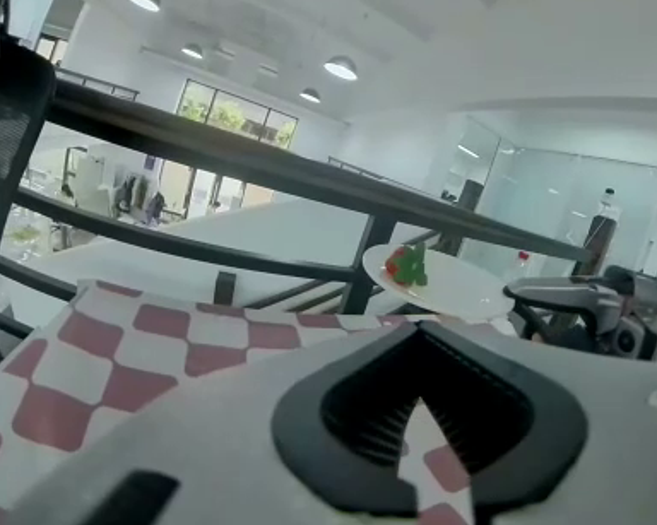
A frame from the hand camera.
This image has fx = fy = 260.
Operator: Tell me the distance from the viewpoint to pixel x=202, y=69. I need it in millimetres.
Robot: That's 5211 millimetres.
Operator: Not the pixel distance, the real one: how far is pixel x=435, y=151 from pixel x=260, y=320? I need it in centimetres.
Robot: Looks like 352.8 centimetres.
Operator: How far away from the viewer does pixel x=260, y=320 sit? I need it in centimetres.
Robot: Roughly 51.6 centimetres from the viewpoint.
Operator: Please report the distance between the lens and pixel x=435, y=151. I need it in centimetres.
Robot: Its depth is about 318.3 centimetres.
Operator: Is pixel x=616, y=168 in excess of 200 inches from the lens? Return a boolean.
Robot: false
